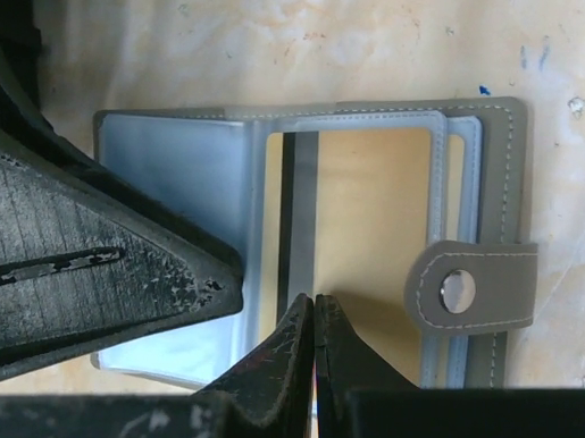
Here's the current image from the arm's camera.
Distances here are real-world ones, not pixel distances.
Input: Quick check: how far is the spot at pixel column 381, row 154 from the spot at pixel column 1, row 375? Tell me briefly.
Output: About 12.0 cm apart.
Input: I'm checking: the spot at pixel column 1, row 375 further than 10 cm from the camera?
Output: Yes
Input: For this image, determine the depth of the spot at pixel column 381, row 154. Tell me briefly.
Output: Approximately 15.2 cm.
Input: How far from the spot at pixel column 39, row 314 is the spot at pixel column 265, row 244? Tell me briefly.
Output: Roughly 7.1 cm.
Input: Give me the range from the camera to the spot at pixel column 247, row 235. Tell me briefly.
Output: Maybe 17.5 cm.
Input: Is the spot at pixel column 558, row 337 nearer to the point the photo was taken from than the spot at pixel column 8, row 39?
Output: Yes
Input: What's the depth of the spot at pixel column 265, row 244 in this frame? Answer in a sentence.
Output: I'd say 17.1 cm.
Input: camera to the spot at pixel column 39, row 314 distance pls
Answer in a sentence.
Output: It's roughly 13.1 cm from the lens.
